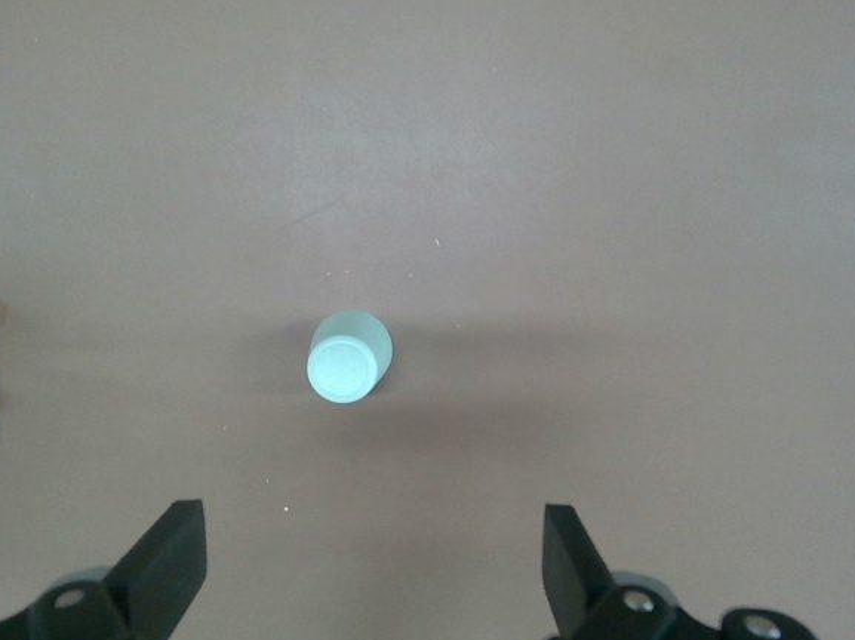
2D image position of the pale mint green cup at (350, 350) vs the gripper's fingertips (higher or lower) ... Higher.
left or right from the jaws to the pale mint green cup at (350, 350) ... Left.
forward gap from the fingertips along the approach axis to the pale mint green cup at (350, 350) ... 0.293 m.
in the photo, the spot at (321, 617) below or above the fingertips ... Below.
